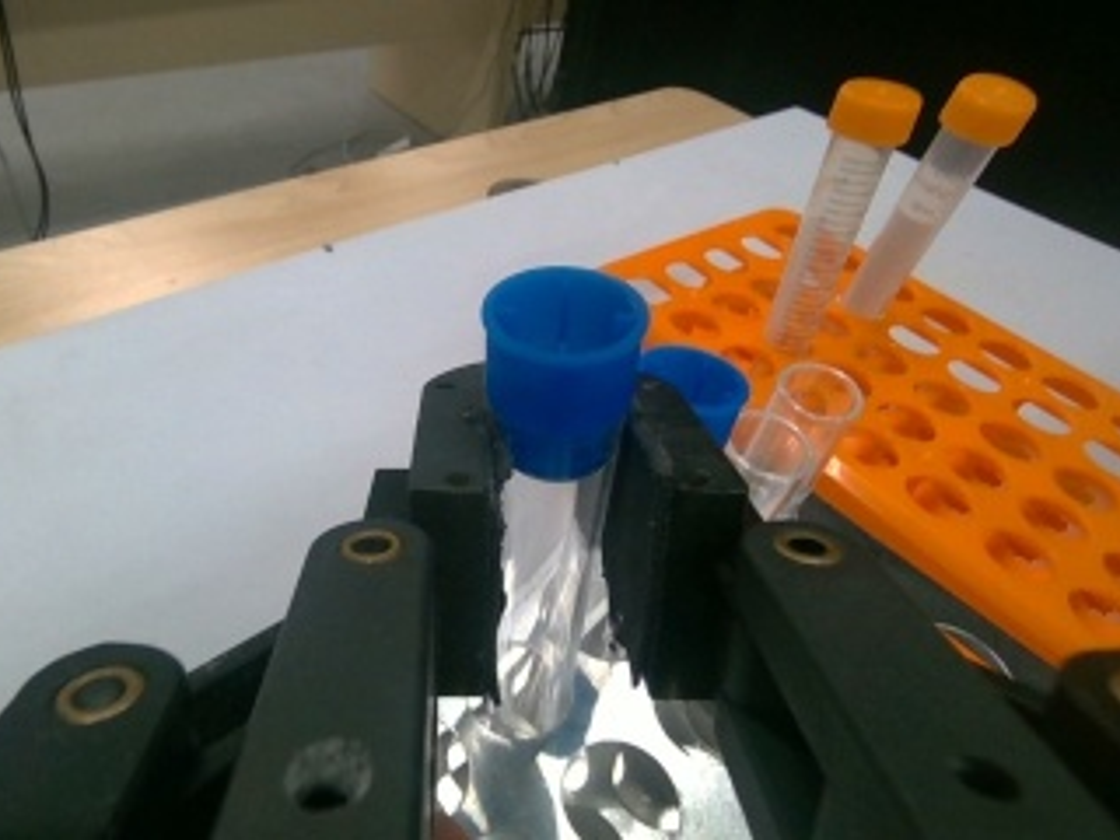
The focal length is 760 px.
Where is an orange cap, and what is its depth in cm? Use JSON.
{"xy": [992, 103], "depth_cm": 21.1}
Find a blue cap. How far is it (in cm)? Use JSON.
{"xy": [705, 376], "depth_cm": 9.6}
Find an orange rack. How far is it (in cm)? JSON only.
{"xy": [1023, 481], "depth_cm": 21.7}
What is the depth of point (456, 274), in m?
0.353
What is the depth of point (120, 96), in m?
2.045
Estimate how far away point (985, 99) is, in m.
0.211
